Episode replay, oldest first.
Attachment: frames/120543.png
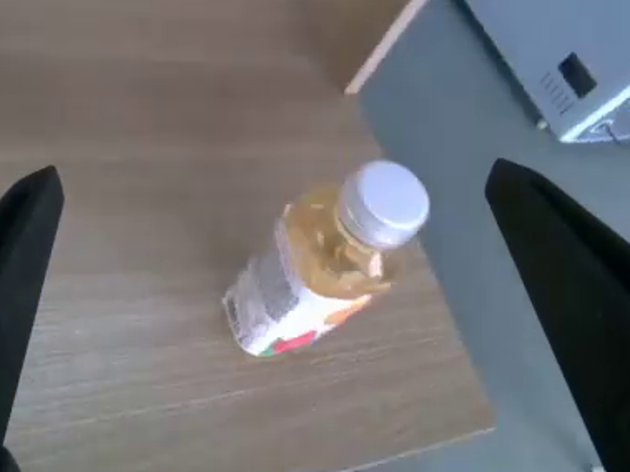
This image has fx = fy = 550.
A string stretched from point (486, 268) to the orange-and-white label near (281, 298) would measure 1.456m.
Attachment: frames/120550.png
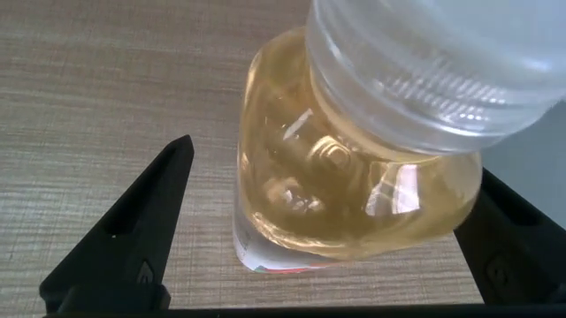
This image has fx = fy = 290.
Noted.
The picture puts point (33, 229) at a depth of 0.171m.
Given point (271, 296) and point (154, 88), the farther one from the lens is point (154, 88).
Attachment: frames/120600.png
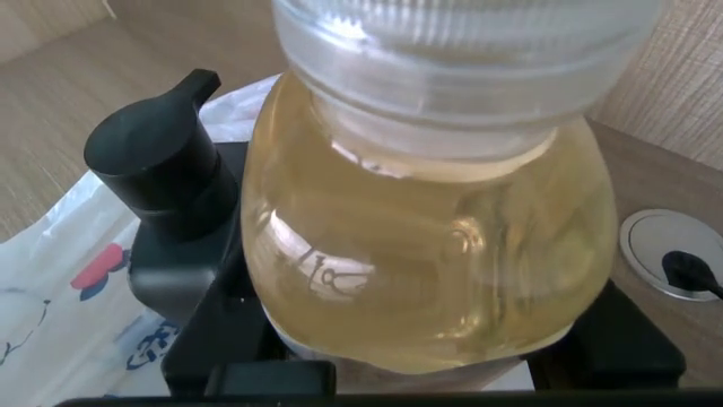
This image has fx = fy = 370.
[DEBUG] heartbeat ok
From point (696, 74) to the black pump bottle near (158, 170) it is 0.283m.
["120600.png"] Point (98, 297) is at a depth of 0.191m.
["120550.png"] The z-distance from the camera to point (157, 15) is 0.256m.
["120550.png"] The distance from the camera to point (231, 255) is 0.188m.
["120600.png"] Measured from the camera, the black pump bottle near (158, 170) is 0.104m away.
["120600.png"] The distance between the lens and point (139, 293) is 0.124m.
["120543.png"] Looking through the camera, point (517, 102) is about 2.139m away.
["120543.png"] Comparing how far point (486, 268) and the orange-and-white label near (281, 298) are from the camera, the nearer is the orange-and-white label near (281, 298).
